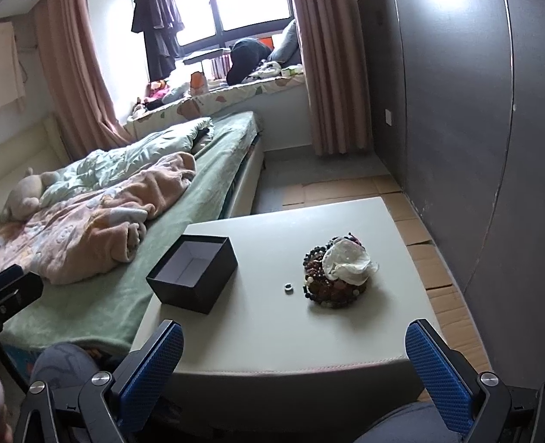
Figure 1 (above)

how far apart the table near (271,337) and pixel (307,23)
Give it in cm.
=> 174.7 cm
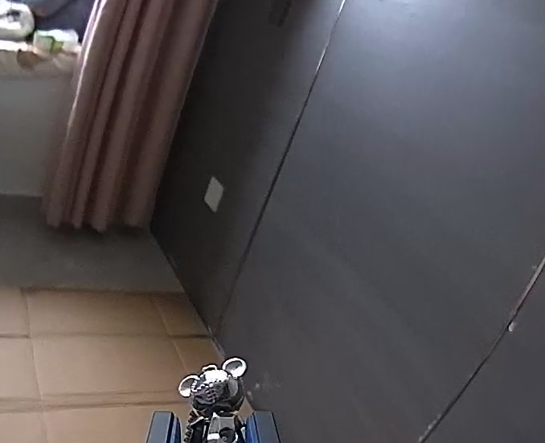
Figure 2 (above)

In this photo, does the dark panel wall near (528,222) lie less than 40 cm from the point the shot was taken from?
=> No
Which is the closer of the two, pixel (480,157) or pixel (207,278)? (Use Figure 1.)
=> Pixel (207,278)
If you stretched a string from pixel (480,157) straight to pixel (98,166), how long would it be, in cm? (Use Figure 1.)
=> 160.7 cm
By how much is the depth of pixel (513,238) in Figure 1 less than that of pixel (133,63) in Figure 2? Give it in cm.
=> 108.9 cm
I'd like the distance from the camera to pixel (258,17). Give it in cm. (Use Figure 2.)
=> 147.4 cm
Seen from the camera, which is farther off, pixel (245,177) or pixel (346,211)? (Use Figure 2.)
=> Pixel (245,177)
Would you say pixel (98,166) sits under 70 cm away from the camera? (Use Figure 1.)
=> No
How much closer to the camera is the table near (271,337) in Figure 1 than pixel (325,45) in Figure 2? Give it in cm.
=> 88.8 cm
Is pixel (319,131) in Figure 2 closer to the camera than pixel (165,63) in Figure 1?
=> Yes
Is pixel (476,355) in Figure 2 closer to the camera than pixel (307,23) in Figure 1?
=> Yes
